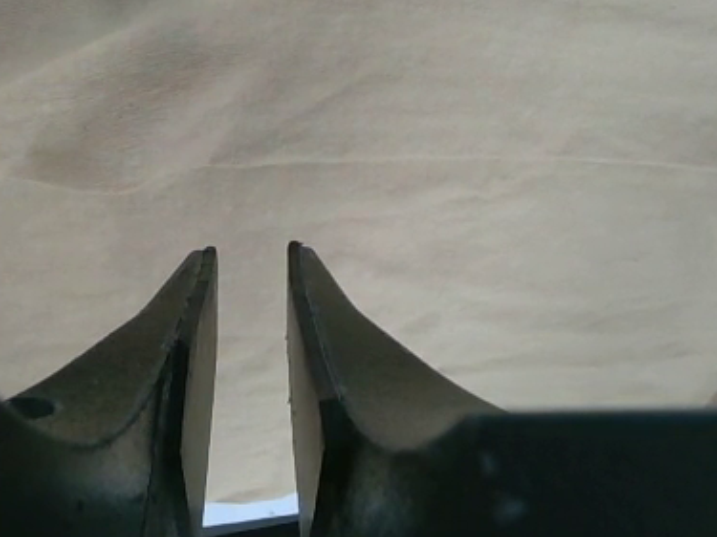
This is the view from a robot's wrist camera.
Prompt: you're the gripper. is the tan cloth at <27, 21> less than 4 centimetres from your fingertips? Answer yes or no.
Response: No.

